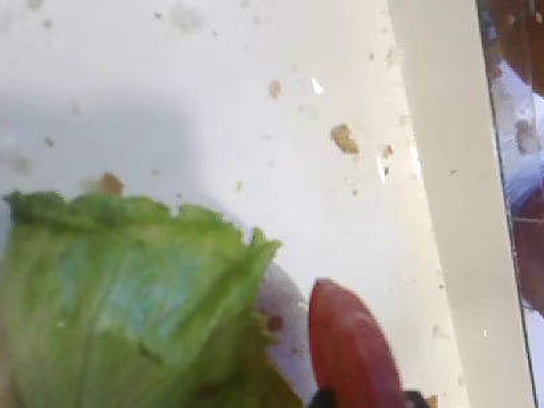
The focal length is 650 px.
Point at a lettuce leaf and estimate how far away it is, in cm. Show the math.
Pixel: (158, 403)
Edge pixels: (18, 386), (266, 349)
Apparent size = √((266 - 18)² + (386 - 349)²) = 251 px
Real size ≈ 4.5 cm
Depth = focal length · real size / apparent size = 650 · 4.5 / 251 = 11.7 cm
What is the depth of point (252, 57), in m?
0.155
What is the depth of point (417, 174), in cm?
21.2
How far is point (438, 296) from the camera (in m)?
0.232
